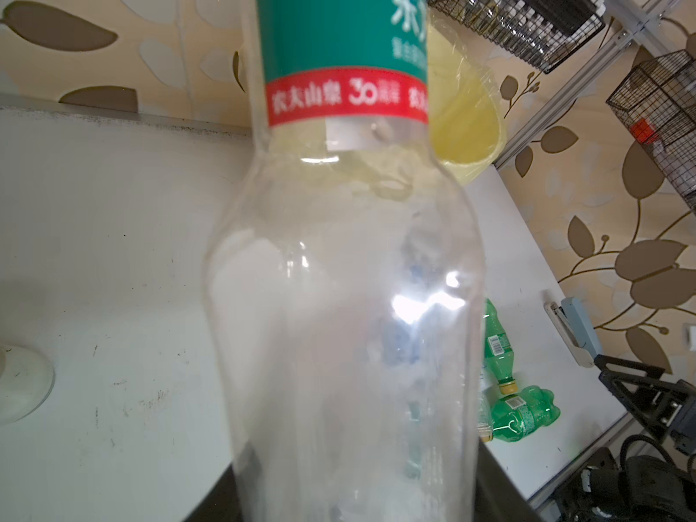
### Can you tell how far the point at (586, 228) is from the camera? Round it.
~75 centimetres

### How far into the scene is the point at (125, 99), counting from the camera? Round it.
~50 centimetres

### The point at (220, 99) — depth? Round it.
~54 centimetres

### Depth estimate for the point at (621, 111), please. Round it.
~58 centimetres

